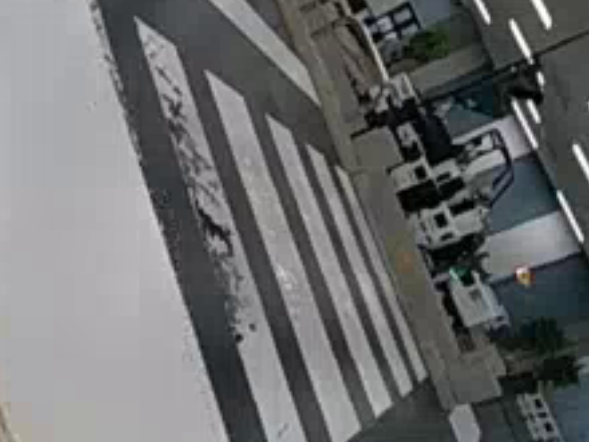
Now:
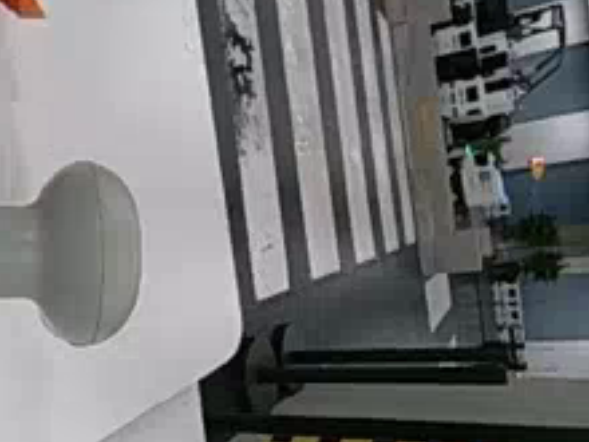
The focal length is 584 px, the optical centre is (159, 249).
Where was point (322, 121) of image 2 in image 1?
[309, 283]
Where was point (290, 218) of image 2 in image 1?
[300, 390]
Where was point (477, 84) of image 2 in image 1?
[443, 210]
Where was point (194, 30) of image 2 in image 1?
[195, 363]
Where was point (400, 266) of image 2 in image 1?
[419, 407]
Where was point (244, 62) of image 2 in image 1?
[226, 249]
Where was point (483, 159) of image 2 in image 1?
[469, 278]
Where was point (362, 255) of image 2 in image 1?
[379, 407]
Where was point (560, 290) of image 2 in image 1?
[585, 392]
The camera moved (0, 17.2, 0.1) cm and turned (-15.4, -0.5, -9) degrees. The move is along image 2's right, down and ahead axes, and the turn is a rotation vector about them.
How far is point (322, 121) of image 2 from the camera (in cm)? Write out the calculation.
Match in image 1: (309, 283)
Lens distortion: small
Without the rotation = (309, 283) rotated by (15.4, 0.5, 9) degrees = (322, 149)
Shift in y = 149 - 121 = 28 px
Pixels from centre = 149 - 249 = -100 px
Depth = (focal length * move down - pixels from centre * move ahead) / shift = (584 * 17.2 - (-100) * 0.1) / 28 = (10044.8 - (-10)) / 28 = 10054.8 / 28 = 359.1 cm
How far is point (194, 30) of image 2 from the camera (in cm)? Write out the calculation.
Match in image 1: (195, 363)
Lens distortion: small
Without the rotation = (195, 363) rotated by (15.4, 0.5, 9) degrees = (194, 210)
Shift in y = 210 - 30 = 180 px
Pixels from centre = 210 - 249 = -39 px
Depth = (focal length * move down - pixels from centre * move ahead) / shift = (584 * 17.2 - (-39) * 0.1) / 180 = (10044.8 - (-3.9)) / 180 = 10048.7 / 180 = 55.8 cm
